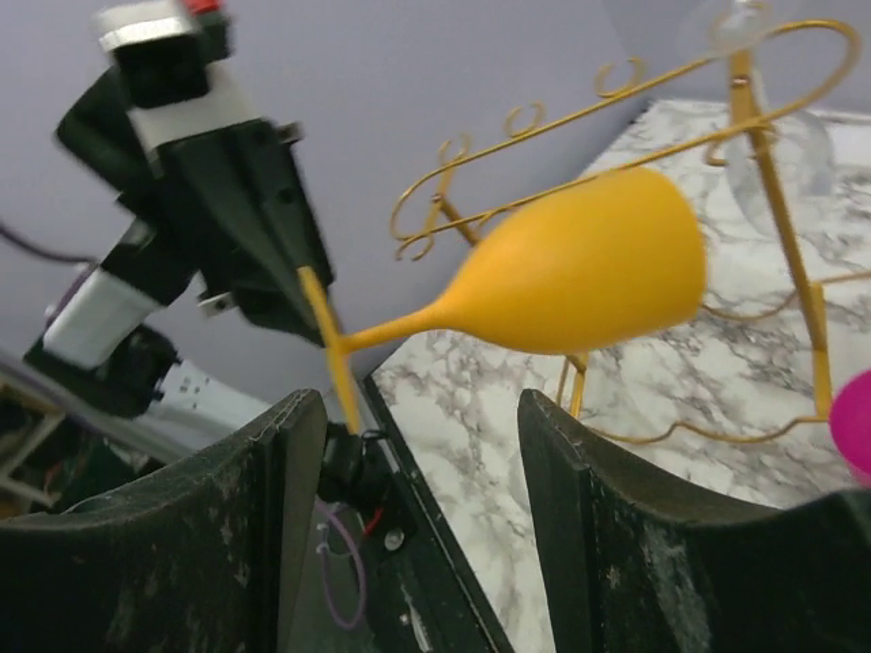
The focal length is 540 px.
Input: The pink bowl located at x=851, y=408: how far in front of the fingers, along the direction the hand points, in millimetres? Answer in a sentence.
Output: The gripper's remaining advance to be level with the pink bowl located at x=851, y=408 is 92 millimetres.
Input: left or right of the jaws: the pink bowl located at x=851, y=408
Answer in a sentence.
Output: Relative to my fingers, the pink bowl located at x=851, y=408 is on my right.
